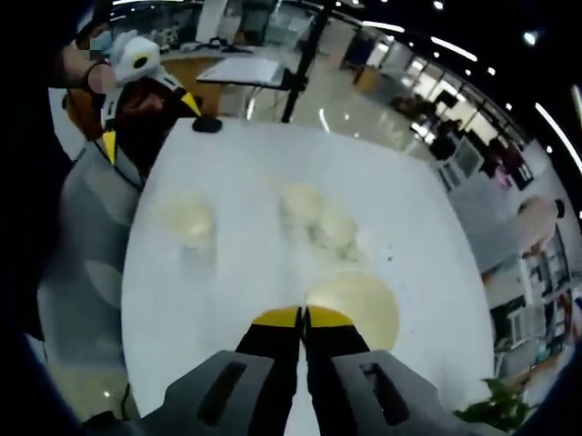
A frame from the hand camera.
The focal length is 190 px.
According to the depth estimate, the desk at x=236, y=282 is 12.3 inches from the camera.
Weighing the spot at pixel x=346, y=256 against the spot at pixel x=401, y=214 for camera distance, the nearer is the spot at pixel x=346, y=256.
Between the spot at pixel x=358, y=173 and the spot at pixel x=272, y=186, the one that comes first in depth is the spot at pixel x=272, y=186.
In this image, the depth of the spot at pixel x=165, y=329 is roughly 8.7 inches.
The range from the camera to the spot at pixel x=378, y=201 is 21.7 inches.
